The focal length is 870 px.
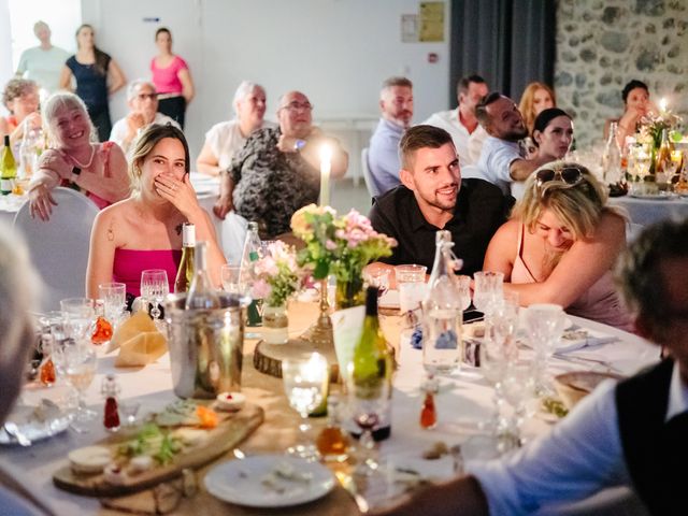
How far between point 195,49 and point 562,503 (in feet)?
31.1

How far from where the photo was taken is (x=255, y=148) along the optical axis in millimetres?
5188

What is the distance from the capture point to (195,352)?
1.85m

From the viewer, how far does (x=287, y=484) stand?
4.84 ft

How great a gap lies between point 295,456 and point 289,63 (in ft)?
29.8

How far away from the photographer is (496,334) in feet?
6.88

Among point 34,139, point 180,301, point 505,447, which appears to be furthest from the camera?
point 34,139

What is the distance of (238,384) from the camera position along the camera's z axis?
74.8 inches

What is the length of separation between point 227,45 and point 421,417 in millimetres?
9077

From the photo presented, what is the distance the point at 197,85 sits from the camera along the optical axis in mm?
10297

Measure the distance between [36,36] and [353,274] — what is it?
8.84m

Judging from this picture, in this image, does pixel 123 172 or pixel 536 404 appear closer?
pixel 536 404

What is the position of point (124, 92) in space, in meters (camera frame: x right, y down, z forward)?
(-2.57, -1.93, 10.24)

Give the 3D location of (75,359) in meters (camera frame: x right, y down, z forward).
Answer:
(-0.58, 0.22, 1.89)

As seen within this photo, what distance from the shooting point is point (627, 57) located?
8102mm

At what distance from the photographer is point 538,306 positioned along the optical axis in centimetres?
210

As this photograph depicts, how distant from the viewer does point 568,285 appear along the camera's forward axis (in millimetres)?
2746

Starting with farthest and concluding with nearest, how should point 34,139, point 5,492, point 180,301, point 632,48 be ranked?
point 632,48 > point 34,139 > point 180,301 > point 5,492

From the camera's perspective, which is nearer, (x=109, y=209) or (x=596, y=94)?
(x=109, y=209)

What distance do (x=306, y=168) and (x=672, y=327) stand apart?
155 inches

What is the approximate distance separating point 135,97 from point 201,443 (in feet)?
17.3

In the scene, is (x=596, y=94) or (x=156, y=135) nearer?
(x=156, y=135)

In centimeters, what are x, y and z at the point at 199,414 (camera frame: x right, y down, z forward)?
(-28, 31, 172)
